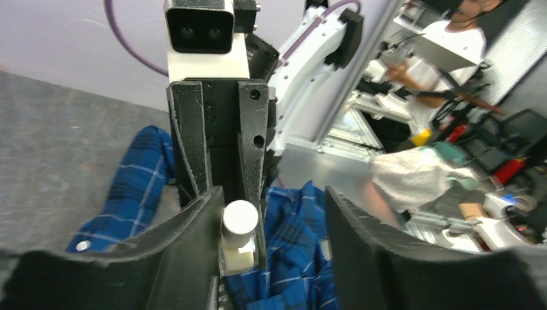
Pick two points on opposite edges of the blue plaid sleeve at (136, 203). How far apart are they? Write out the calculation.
Real size ~ 9.0 cm
Endpoints: (110, 187), (154, 214)
Size in pixels = sqrt((154 - 110)**2 + (214 - 187)**2) = 52 px
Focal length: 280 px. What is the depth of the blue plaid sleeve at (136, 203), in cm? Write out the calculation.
Distance = focal length * real size / size in pixels = 280 * 9.0 / 52 = 48.5 cm
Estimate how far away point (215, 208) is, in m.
0.123
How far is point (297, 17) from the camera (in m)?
0.690
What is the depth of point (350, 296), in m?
0.095
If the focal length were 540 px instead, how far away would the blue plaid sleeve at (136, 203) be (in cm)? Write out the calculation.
Distance = focal length * real size / size in pixels = 540 * 9.0 / 52 = 93.5 cm
